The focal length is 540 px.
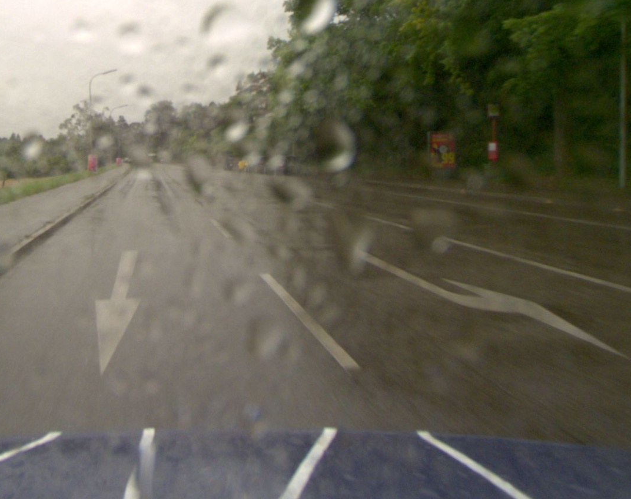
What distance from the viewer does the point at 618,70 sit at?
21.8 m

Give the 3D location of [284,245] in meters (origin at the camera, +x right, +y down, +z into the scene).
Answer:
(-0.61, -0.07, 9.74)

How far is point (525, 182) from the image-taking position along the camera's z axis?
76.8ft

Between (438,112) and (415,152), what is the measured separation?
2.76 meters

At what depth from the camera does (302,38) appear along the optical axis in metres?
28.9

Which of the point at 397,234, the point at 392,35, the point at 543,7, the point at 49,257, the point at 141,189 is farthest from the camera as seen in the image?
the point at 392,35

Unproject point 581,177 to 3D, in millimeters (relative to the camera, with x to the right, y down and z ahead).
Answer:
(8782, -2738, 22419)

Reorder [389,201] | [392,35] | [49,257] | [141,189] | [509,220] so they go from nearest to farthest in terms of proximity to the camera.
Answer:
1. [49,257]
2. [509,220]
3. [389,201]
4. [141,189]
5. [392,35]

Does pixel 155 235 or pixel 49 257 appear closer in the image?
pixel 49 257

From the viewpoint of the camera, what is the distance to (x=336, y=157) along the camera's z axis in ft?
155

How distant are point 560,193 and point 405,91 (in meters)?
11.0

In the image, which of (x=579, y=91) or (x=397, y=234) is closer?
(x=397, y=234)

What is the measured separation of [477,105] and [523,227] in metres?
21.2

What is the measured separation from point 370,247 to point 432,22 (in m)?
15.8

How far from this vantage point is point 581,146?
26759 millimetres

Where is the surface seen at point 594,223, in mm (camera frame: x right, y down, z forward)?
(5290, -661, 13157)

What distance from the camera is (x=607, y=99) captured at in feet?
70.8

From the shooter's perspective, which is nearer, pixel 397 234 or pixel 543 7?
pixel 397 234

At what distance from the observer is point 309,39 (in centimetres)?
2915

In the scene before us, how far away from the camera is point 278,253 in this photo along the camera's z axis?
910 cm

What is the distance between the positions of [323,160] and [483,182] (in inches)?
911

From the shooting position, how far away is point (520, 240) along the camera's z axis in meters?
10.8

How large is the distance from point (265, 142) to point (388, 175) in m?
22.9
